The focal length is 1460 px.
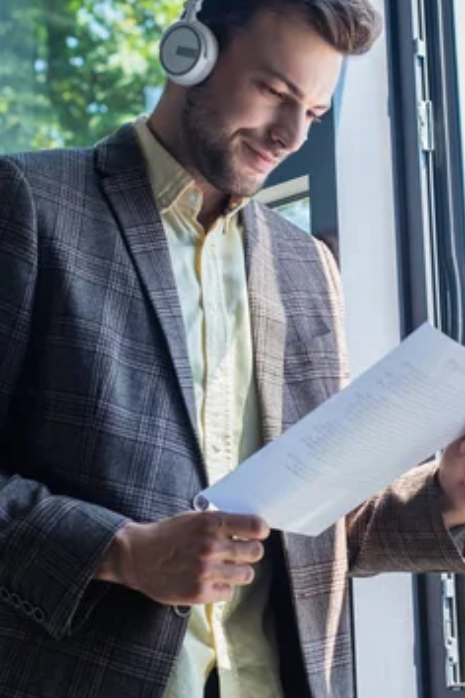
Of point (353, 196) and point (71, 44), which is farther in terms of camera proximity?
point (71, 44)

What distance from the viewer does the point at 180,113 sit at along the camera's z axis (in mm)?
1751

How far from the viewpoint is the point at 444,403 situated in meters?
1.36

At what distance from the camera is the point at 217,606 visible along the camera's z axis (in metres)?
1.56

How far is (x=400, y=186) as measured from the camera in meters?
2.04

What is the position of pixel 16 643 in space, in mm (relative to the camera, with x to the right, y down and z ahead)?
(-209, 286, 1433)

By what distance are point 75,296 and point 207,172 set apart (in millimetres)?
259

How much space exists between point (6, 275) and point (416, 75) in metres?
0.78

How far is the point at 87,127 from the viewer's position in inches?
146

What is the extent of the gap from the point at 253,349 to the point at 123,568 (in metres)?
0.38

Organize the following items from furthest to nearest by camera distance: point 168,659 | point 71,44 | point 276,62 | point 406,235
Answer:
point 71,44 → point 406,235 → point 276,62 → point 168,659

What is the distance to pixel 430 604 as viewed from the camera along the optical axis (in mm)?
1951

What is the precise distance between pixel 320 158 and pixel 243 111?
0.33 metres

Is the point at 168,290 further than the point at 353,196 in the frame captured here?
No

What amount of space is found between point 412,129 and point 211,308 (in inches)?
20.7

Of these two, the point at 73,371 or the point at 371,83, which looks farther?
the point at 371,83

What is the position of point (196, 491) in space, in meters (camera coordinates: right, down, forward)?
(-0.04, 0.15, 1.54)

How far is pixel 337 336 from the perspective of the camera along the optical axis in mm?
1780

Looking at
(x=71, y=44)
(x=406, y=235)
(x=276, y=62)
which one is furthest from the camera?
(x=71, y=44)

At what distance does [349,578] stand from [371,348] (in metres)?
0.37

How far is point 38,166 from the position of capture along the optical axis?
162 cm

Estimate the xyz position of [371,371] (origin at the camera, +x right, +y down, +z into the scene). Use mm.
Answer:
(124, 20, 1306)

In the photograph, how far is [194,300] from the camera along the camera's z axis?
1668mm
